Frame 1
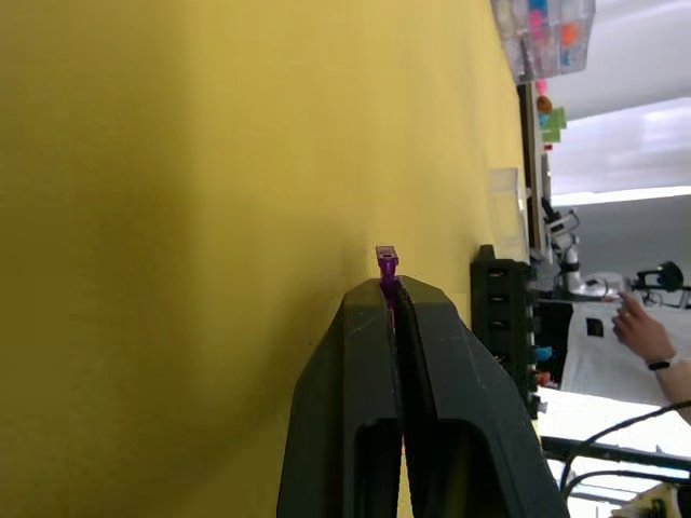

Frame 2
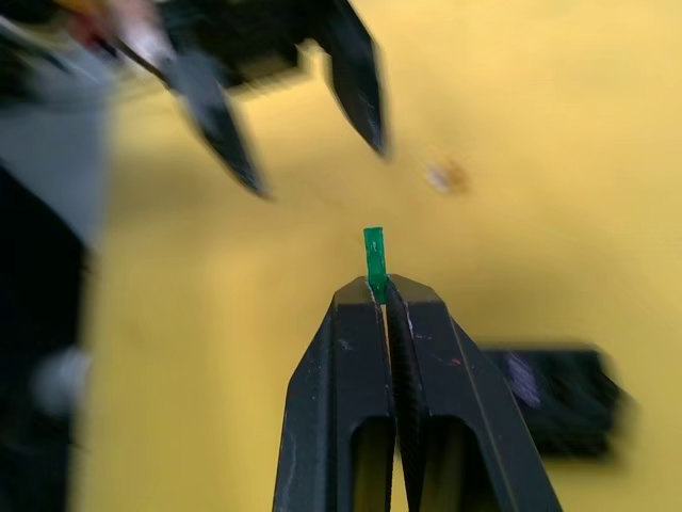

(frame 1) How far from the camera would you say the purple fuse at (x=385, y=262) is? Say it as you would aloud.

Nine centimetres.

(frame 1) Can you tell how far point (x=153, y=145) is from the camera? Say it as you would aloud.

Seven centimetres.

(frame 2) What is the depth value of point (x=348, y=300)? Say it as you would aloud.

Eight centimetres.

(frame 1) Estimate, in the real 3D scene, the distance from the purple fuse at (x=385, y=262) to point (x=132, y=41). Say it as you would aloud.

Six centimetres.

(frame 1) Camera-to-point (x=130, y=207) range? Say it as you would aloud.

Six centimetres.

